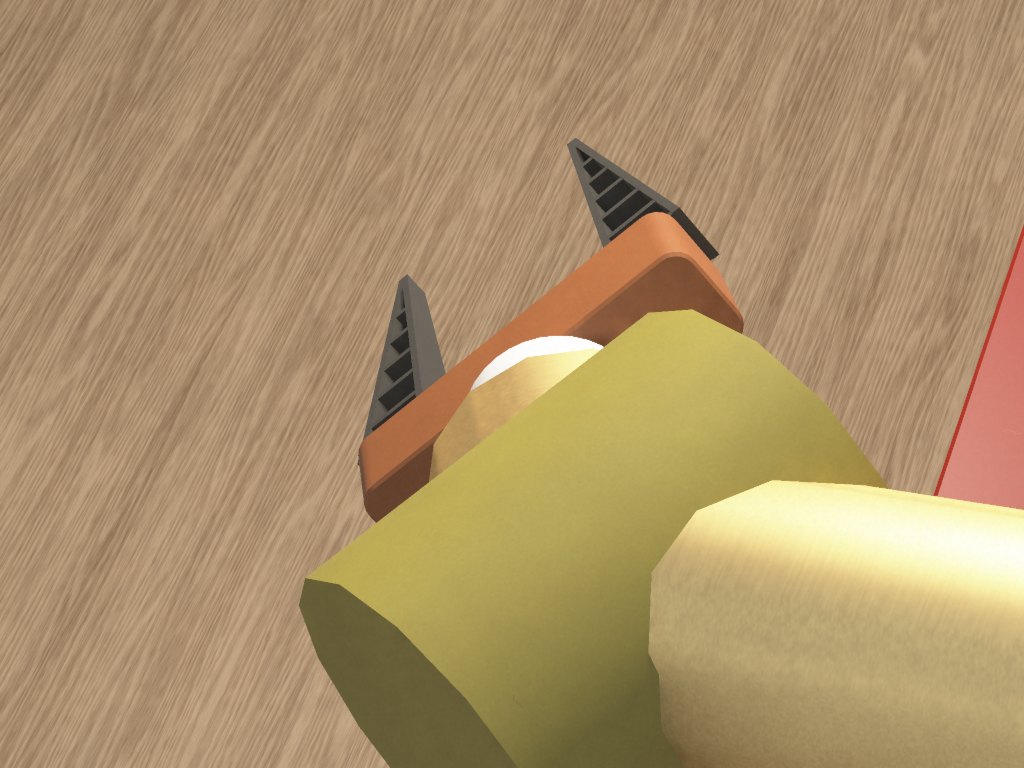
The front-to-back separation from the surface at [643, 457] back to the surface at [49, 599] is 1.57m.
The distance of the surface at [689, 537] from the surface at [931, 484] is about 1.67m.
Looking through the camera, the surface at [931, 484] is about 2.19m away.
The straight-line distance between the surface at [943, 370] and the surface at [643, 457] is 1.72m.
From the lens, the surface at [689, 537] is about 0.56m away.
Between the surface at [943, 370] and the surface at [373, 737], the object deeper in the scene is the surface at [943, 370].
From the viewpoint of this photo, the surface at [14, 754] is 2.06m away.
